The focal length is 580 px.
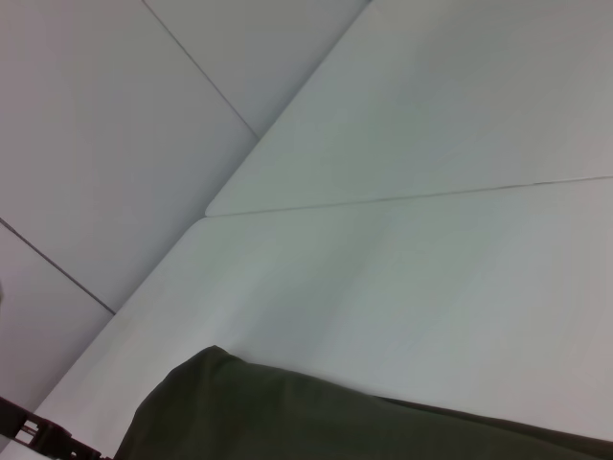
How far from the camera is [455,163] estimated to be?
581 mm

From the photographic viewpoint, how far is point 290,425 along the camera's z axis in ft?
1.437

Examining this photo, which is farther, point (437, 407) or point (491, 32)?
point (491, 32)

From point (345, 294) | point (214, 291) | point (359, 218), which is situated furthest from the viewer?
point (214, 291)

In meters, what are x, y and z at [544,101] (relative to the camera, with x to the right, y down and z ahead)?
(0.223, -0.126, 0.561)

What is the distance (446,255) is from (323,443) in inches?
7.30

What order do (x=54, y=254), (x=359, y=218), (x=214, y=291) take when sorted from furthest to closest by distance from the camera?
(x=54, y=254)
(x=214, y=291)
(x=359, y=218)

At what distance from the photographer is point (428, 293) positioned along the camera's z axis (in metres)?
0.468

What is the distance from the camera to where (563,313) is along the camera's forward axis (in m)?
0.375

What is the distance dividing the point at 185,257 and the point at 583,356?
623 millimetres

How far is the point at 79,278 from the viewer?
2.821 ft

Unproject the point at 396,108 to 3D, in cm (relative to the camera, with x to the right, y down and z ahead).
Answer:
(11.0, -16.2, 76.2)

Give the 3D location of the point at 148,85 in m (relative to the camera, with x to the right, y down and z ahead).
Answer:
(-0.253, -0.228, 0.907)

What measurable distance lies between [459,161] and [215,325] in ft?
1.041

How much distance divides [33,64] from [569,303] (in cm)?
74.9

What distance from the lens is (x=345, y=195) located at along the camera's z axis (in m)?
0.677

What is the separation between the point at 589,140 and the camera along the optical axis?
480 mm

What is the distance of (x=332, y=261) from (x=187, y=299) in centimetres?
24.8

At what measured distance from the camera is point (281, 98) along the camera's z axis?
3.533 ft

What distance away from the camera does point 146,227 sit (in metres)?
0.920

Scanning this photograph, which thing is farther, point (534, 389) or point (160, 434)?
point (160, 434)

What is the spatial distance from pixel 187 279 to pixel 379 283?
0.363m

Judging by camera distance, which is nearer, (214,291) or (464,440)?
(464,440)
